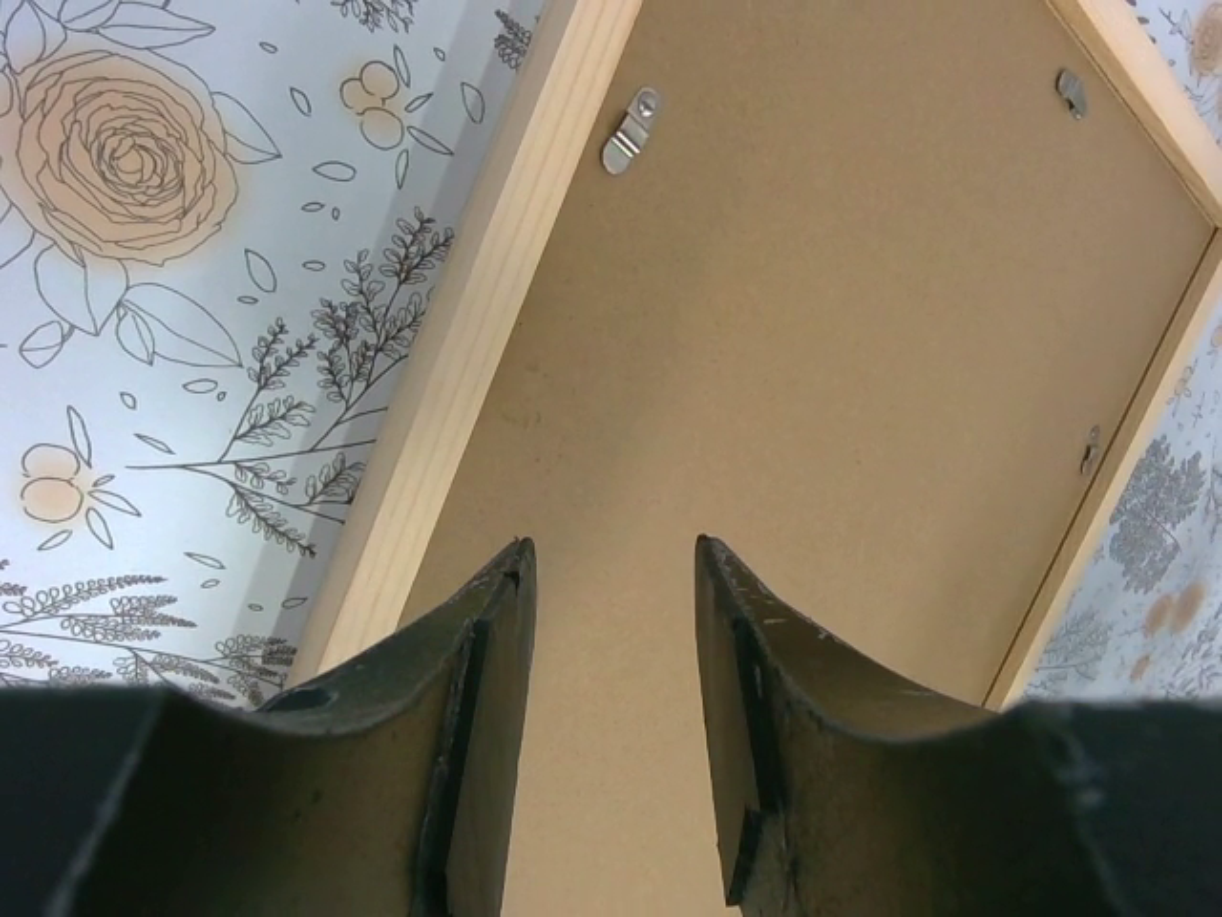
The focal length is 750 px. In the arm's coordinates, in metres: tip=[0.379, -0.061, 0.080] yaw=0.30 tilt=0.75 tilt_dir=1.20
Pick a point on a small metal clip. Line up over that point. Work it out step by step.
Small metal clip: at (631, 138)
Spot straight below the gripper: (500, 476)
Offset right in the image ≈ 0.038 m
Offset up in the image ≈ 0.085 m
Image right, in the arm's axes = (cos(yaw), sin(yaw)) = (cos(0.30), sin(0.30)) = (0.955, 0.296)
Image up, in the arm's axes = (-sin(yaw), cos(yaw)) = (-0.296, 0.955)
Move = offset right · image right + offset up · image up = 0.038 · (0.955, 0.296) + 0.085 · (-0.296, 0.955) = (0.011, 0.092) m
New position = tip + move = (0.379, -0.061) + (0.011, 0.092) = (0.390, 0.031) m
Length of the move = √(0.011² + 0.092²) = 0.093 m
Already lined up (within 0.02 m)? 0.093 ≥ 0.02, so no
